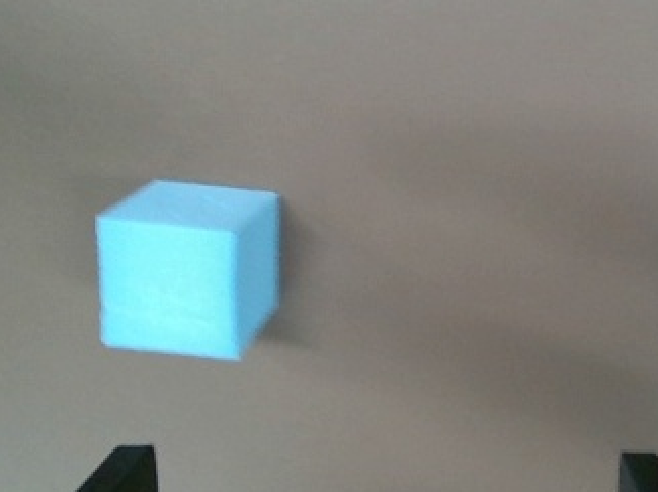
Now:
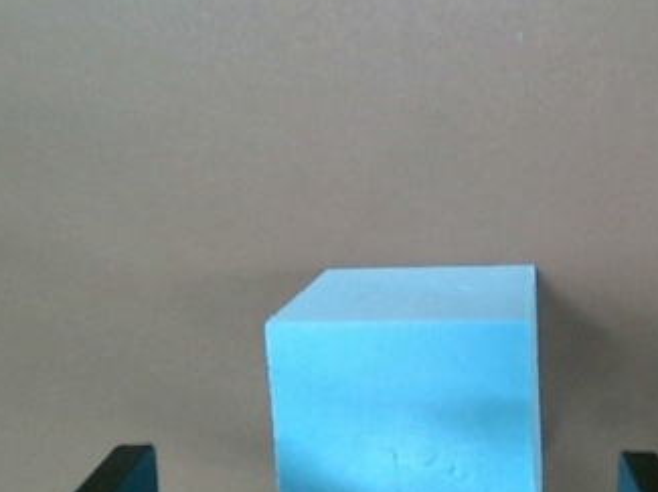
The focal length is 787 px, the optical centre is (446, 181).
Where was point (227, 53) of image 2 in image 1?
[98, 42]
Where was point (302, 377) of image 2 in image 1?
[114, 247]
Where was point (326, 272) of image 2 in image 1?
[154, 181]
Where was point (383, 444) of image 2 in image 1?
[154, 284]
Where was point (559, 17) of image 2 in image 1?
[299, 47]
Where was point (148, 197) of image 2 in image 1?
[48, 123]
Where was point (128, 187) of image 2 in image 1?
[35, 116]
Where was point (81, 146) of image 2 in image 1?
[6, 87]
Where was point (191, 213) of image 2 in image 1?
[74, 136]
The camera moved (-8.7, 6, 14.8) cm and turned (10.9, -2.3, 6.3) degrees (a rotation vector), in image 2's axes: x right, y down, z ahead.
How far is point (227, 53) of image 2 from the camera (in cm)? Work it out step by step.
In image 1: (98, 42)
Lens distortion: small
Corrected for the turn = (98, 42) rotated by (-10.9, 2.3, -6.3) degrees = (134, 230)
Disparity in y = 230 − 53 = 177 px
Pixels from centre = 230 − 181 = 49 px
Depth = (focal length × move down − pixels from centre × move ahead) ÷ disparity = (787 × 6 − 49 × 14.8) ÷ 177 = (4722 − 725.2) ÷ 177 = 3996.8 ÷ 177 = 22.6 cm
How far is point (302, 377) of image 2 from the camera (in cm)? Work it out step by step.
In image 1: (114, 247)
Lens distortion: small
Corrected for the turn = (114, 247) rotated by (-10.9, 2.3, -6.3) degrees = (156, 435)
Disparity in x = 156 − 302 = -146 px
Pixels from centre = 156 − 446 = -290 px
Depth = (focal length × move right − pixels from centre × move ahead) ÷ disparity = (787 × (-8.7) − (-290) × 14.8) ÷ (-146) = (-6846.9 − (-4292)) ÷ (-146) = -2554.9 ÷ (-146) = 17.5 cm
